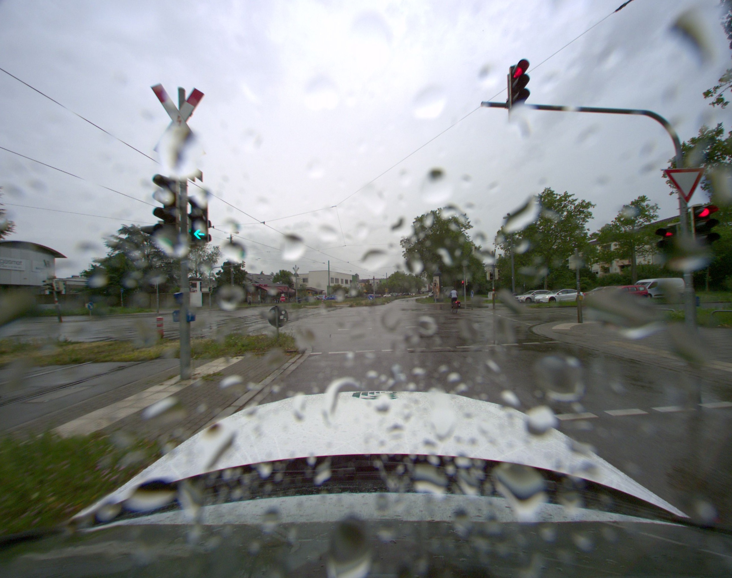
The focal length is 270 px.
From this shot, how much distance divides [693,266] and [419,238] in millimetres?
41189

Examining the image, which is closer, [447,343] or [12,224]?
[447,343]

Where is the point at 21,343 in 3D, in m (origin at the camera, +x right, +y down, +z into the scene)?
(-10.64, 1.69, 8.33)

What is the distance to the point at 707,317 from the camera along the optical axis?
30.5ft

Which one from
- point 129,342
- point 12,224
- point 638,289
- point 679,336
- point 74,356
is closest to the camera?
point 74,356

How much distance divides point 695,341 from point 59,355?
54.4 feet

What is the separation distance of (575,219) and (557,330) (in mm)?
30370

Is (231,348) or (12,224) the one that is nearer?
(231,348)

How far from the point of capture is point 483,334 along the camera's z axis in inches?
377

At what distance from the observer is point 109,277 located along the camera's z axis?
3606 cm

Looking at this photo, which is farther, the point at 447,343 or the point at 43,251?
the point at 43,251

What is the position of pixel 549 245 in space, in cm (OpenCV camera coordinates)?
(2177, -504, 3351)

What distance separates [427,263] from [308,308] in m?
23.3

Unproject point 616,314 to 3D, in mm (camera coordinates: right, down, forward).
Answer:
(13440, 1455, 15027)

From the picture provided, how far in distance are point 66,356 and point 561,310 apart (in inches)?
898

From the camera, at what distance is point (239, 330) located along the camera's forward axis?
30.2 ft

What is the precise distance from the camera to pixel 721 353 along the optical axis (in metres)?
5.71

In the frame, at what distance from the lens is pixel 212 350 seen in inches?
281

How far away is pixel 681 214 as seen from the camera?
180 ft

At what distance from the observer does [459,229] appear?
161ft

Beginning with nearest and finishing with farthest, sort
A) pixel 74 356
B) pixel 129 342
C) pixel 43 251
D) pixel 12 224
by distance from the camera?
pixel 74 356 < pixel 129 342 < pixel 12 224 < pixel 43 251

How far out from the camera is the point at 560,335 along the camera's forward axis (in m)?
9.01

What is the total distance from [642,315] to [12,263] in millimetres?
62969
